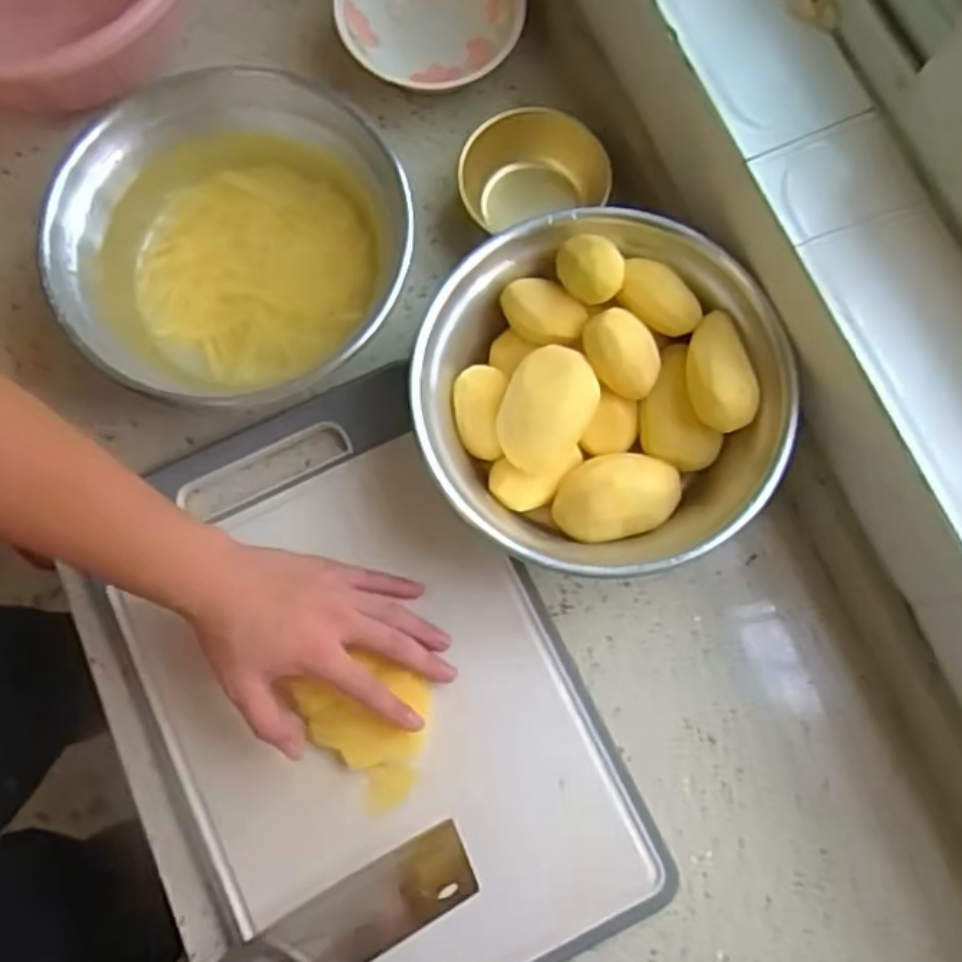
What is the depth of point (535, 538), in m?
0.55
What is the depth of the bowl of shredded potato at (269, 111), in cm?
61.8
